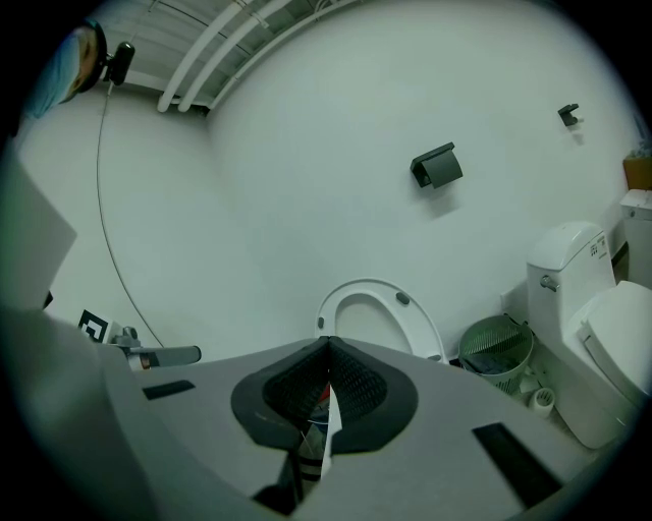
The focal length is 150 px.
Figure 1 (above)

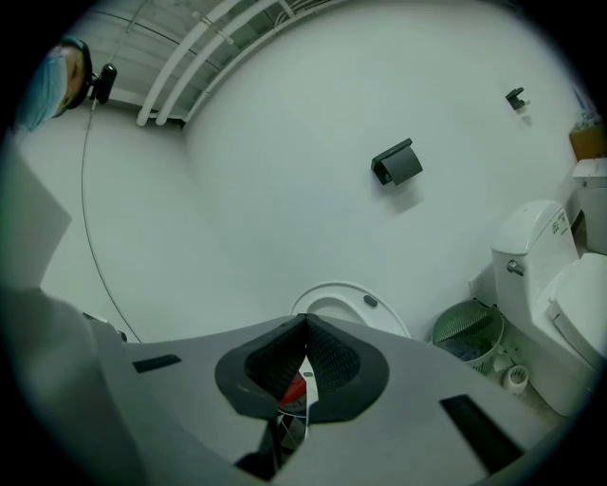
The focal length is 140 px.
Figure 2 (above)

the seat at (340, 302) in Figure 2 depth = 38.9 centimeters
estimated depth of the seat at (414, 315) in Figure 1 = 36.7 centimeters
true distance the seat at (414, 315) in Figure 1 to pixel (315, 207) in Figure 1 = 65.1 centimeters
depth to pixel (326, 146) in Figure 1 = 66.8 centimeters
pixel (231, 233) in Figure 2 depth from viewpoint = 91.7 centimeters
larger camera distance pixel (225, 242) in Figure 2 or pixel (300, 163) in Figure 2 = pixel (225, 242) in Figure 2
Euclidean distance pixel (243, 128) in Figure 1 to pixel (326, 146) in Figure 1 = 72.9 centimeters
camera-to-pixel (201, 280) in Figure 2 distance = 72.5 centimeters
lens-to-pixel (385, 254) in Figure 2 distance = 61.2 centimeters
